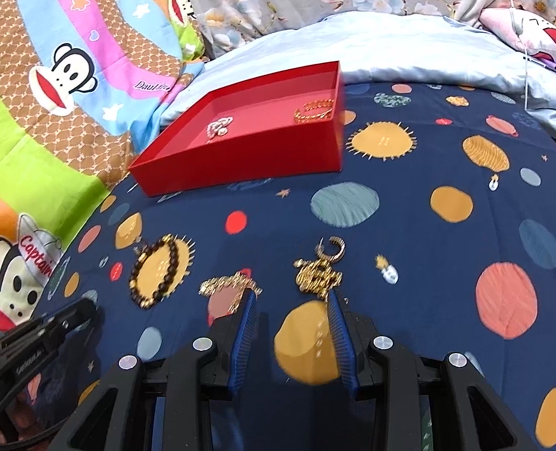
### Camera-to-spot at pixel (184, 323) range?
I'd say 0.158m.

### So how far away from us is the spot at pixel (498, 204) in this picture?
That's 0.138m.

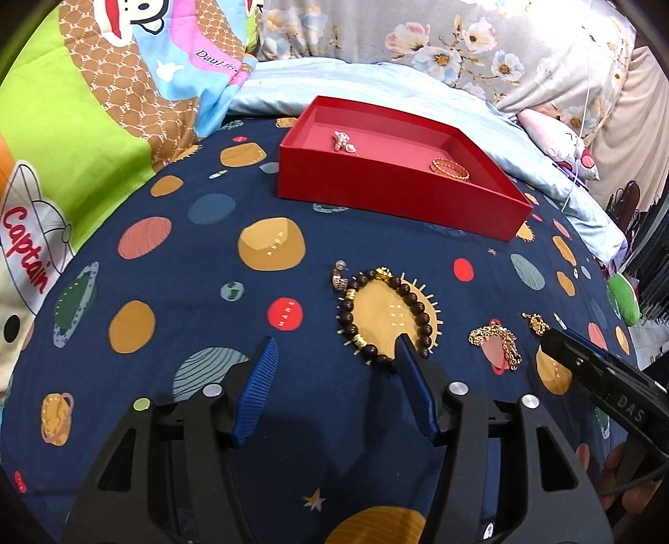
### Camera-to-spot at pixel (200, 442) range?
I'd say 0.050m.

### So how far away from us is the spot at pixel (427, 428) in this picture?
That's 0.066m.

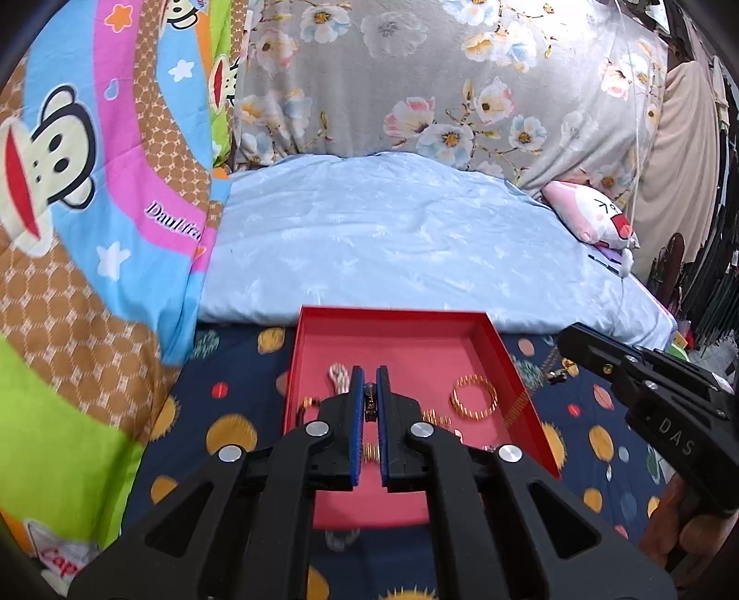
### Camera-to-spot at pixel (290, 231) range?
I'd say 0.491m.

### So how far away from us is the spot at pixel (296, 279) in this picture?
That's 0.392m.

